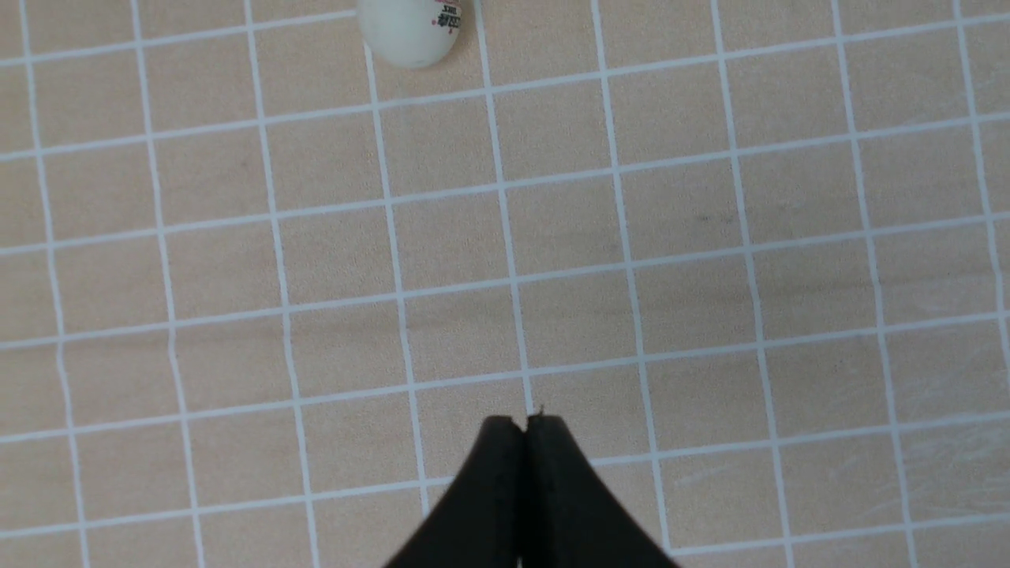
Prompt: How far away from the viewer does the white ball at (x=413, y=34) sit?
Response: 265 millimeters

